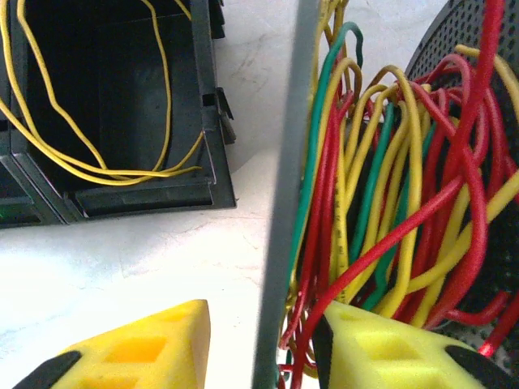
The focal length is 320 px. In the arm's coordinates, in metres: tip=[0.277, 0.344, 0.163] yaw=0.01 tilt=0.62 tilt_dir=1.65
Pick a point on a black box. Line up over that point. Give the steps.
Black box: pixel (209, 105)
Spot straight below the gripper: (269, 274)
Error right in the picture ≈ -0.030 m
Error up in the picture ≈ 0.097 m
Picture right, in the arm's axes = (cos(yaw), sin(yaw)) = (cos(0.01), sin(0.01)) = (1.000, 0.010)
Picture up, in the arm's axes = (-sin(yaw), cos(yaw)) = (-0.010, 1.000)
Move = error right × picture right + error up × picture up = -0.030 × (1.000, 0.010) + 0.097 × (-0.010, 1.000) = (-0.031, 0.097) m
Target = tip + move = (0.277, 0.344) + (-0.031, 0.097) = (0.246, 0.441) m
Length of the move = √((-0.031)² + 0.097²) = 0.102 m
Lined up before the move (within 0.02 m)? 0.102 ≥ 0.02, so no
